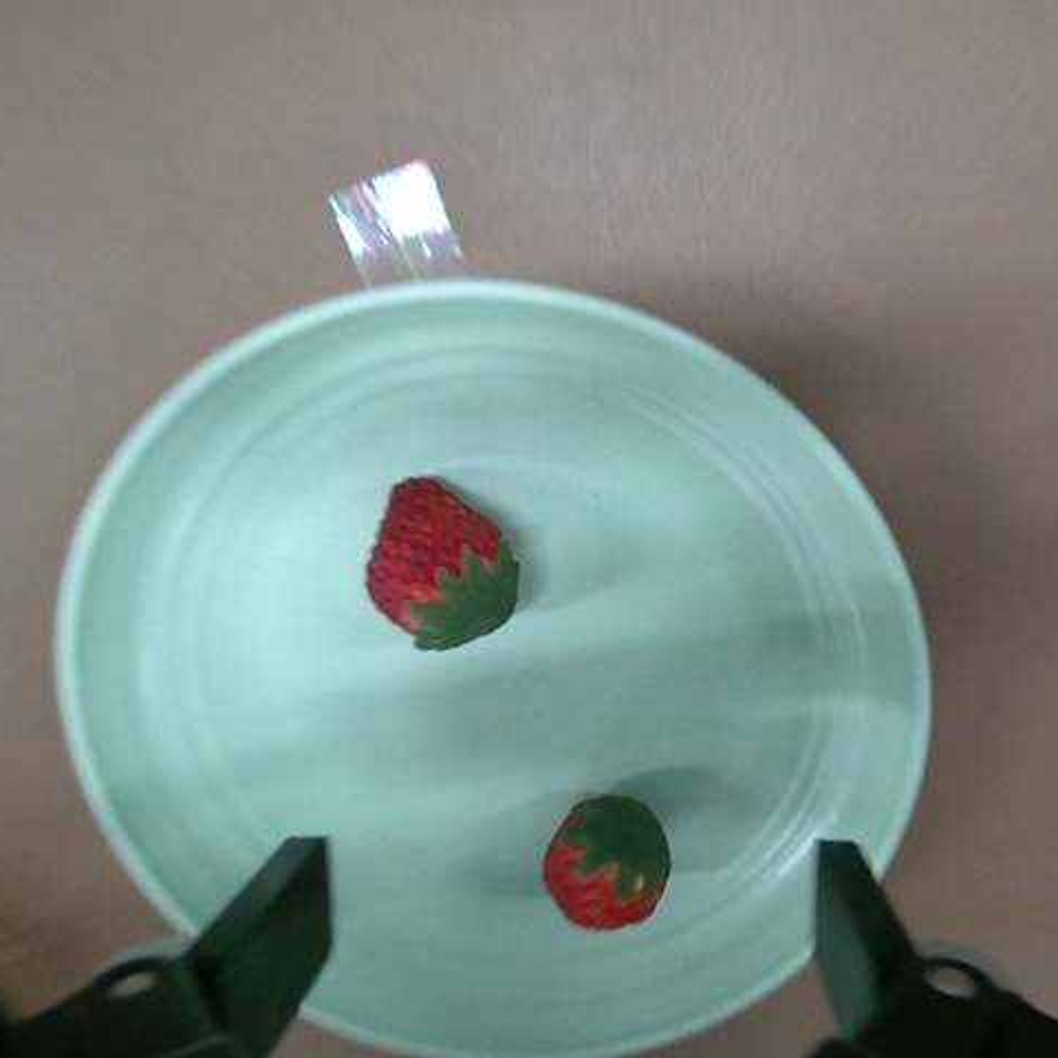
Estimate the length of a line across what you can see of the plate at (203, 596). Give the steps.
Actual size ≈ 19.5 cm
Edges: (58, 668), (929, 668)
Size in pixels = 929 - 58 = 871 px
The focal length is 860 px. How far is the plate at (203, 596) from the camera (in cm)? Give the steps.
Depth = focal length * actual size / size in pixels = 860 * 19.5 / 871 = 19.3 cm
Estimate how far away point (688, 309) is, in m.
0.192
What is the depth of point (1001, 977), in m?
0.242
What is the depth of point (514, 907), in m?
0.230
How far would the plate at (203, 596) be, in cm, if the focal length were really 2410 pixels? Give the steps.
Depth = focal length * actual size / size in pixels = 2410 * 19.5 / 871 = 54.0 cm
